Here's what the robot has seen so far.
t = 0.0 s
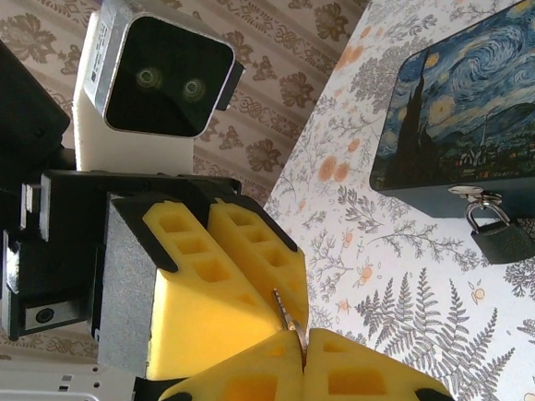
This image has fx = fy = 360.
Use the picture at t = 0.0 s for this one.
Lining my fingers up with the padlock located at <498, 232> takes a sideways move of 0.13 metres right.
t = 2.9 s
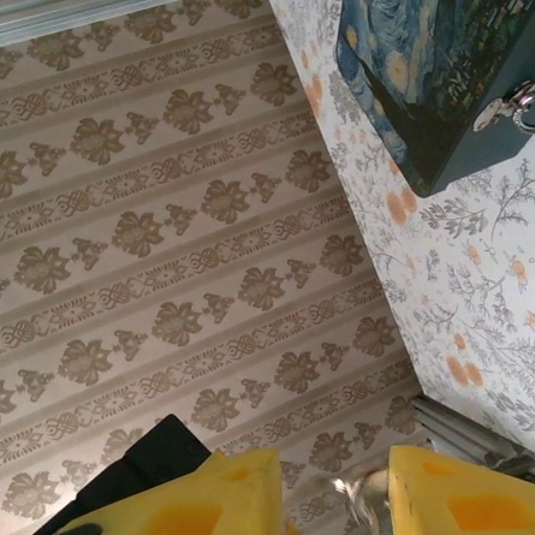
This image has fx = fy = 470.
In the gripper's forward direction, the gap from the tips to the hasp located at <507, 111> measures 0.18 metres.
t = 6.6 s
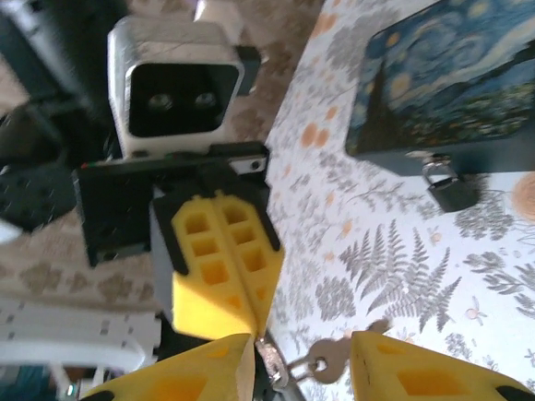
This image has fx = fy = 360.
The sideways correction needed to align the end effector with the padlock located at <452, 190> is 0.13 metres right.
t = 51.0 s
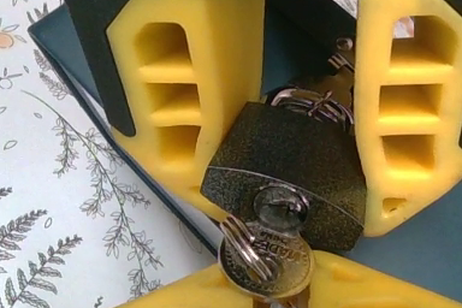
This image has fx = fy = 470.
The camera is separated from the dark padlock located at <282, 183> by 0.09 metres.
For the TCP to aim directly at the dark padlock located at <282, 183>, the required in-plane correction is 0.00 metres right and 0.02 metres up.
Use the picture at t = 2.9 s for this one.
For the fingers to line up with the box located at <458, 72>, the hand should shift 0.06 metres right.
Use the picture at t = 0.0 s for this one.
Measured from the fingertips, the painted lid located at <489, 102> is 0.21 metres away.
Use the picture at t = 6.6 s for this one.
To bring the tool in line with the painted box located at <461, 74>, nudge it right.
